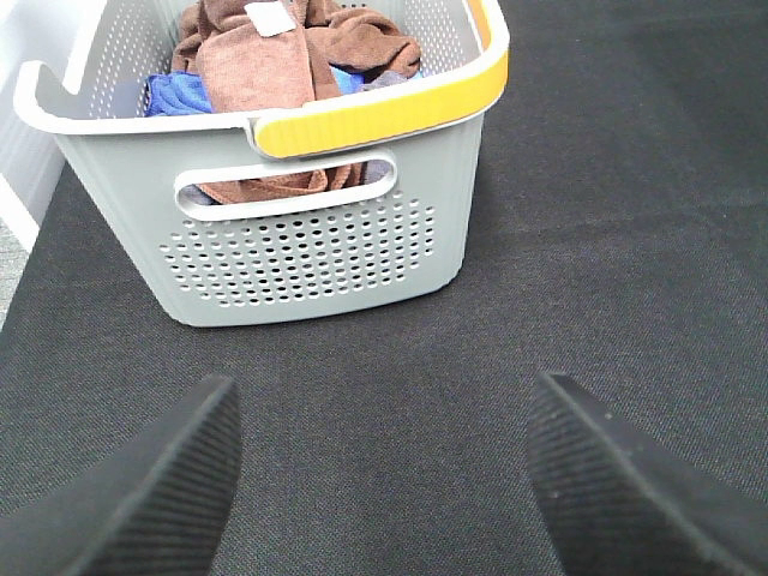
**Question:** Suppose someone pokes the towel at <259, 60> so it slides right in the picture; does it go away from the centre or toward the centre of the frame?
A) toward the centre
B) away from the centre
**Answer:** A

**Question:** Which way should a virtual pan shift the view, left or right, so that the blue cloth at <175, 93> drifts toward the edge?
A) left
B) right
**Answer:** B

